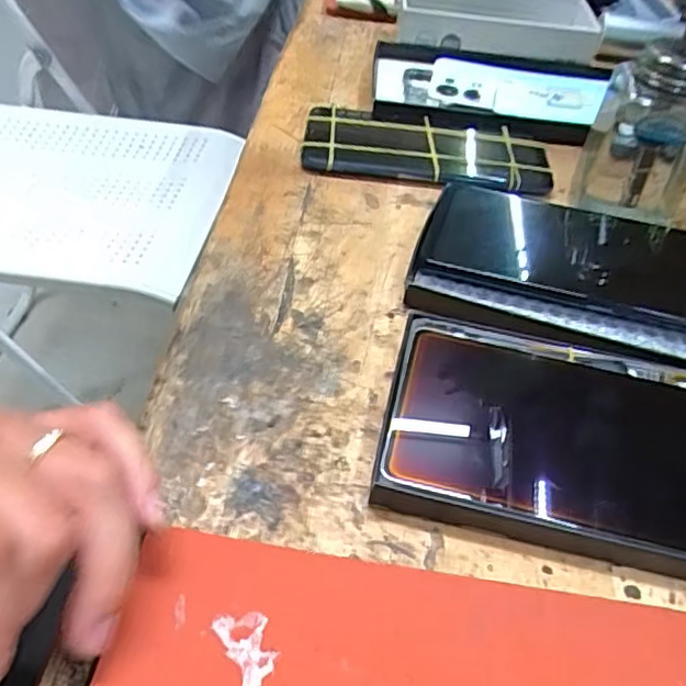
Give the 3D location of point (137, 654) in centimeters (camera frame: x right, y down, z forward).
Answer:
(-6.3, 9.5, 20.4)

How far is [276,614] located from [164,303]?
0.588 meters

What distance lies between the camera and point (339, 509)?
25.1 cm

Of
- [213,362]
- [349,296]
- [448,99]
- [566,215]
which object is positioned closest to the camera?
[213,362]

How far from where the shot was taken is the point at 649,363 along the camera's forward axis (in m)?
0.290

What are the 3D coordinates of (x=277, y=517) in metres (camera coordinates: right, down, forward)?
(-0.024, 0.064, 0.246)

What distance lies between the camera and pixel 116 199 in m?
0.882

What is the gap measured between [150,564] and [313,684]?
0.066 meters

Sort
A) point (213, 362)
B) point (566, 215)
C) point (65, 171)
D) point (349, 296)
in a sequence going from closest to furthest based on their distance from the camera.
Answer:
point (213, 362), point (349, 296), point (566, 215), point (65, 171)

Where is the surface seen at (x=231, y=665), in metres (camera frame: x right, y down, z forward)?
(-0.035, 0.100, 0.206)

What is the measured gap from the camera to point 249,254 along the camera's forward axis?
35.3 centimetres

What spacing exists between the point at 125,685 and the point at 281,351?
15.0 cm

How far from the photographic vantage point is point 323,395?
0.947 ft

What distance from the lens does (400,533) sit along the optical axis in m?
0.245

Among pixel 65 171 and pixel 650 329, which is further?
pixel 65 171

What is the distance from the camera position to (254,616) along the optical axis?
215 millimetres

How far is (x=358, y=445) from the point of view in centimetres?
27.2

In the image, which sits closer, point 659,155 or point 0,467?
point 0,467

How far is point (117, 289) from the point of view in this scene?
29.83 inches

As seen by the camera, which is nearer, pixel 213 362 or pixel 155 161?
pixel 213 362

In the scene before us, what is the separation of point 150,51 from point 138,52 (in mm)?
53

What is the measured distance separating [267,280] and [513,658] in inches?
8.12

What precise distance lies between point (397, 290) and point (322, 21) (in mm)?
340
